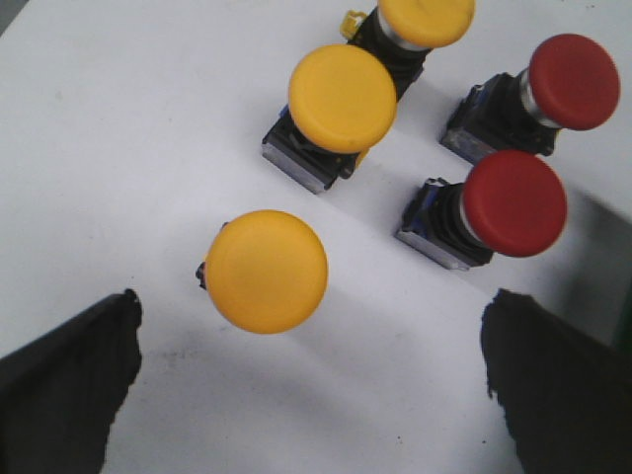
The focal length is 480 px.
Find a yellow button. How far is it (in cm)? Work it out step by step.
Pixel: (267, 259)
Edges: (212, 298), (321, 244)
Span in the image = sqrt((321 - 212)**2 + (298 - 244)**2) = 122 px
Real span ~ 3.8 cm
Distance from the camera = focal length * real span / span in the image = 480 * 3.8 / 122 = 15.0 cm
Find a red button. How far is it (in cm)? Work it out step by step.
Pixel: (514, 197)
Edges: (477, 165), (553, 241)
Span in the image = sqrt((553 - 477)**2 + (241 - 165)**2) = 107 px
Real span ~ 3.7 cm
Distance from the camera = focal length * real span / span in the image = 480 * 3.7 / 107 = 16.6 cm
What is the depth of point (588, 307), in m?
0.254
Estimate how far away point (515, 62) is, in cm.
26.9
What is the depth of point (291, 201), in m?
0.231
